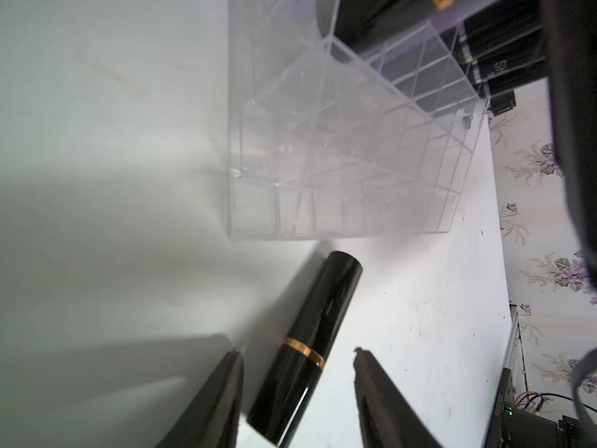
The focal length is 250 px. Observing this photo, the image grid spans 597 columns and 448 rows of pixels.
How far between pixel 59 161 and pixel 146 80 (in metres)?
0.033

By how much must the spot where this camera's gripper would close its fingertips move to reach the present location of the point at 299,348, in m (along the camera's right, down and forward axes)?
(0.000, -0.001, 0.010)

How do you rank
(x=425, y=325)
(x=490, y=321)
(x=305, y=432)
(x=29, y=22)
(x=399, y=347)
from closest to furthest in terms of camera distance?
(x=29, y=22), (x=305, y=432), (x=399, y=347), (x=425, y=325), (x=490, y=321)

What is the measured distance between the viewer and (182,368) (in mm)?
84

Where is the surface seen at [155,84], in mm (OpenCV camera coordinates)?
(-45, -41, 80)

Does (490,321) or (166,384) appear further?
(490,321)

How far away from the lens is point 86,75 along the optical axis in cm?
6.8

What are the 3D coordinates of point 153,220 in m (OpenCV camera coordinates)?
(-0.045, -0.001, 0.079)

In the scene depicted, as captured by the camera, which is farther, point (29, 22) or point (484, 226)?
point (484, 226)

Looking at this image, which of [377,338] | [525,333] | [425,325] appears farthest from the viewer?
[525,333]

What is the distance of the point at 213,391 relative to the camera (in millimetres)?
73

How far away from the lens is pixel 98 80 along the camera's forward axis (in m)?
0.070

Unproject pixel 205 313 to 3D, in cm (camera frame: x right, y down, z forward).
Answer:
(-3.3, 3.0, 9.0)

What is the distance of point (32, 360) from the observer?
0.061 meters

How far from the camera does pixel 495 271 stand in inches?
18.10

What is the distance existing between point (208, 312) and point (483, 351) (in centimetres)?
44.0

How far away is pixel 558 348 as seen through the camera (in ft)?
1.903

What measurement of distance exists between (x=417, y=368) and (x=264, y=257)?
0.181m

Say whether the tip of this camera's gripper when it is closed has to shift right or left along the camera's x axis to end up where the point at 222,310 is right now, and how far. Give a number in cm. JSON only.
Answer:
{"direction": "left", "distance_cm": 2.9}

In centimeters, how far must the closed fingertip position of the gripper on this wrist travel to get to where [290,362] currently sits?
1.0

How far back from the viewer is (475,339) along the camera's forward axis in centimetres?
34.2

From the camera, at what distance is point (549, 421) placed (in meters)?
0.360

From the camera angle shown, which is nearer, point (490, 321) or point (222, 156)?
point (222, 156)

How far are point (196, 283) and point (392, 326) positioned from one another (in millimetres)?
150

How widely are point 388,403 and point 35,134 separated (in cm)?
11.1

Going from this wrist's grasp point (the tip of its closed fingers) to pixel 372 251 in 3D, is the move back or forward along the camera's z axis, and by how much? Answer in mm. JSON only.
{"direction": "forward", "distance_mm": 73}

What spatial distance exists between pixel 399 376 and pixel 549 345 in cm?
67.7
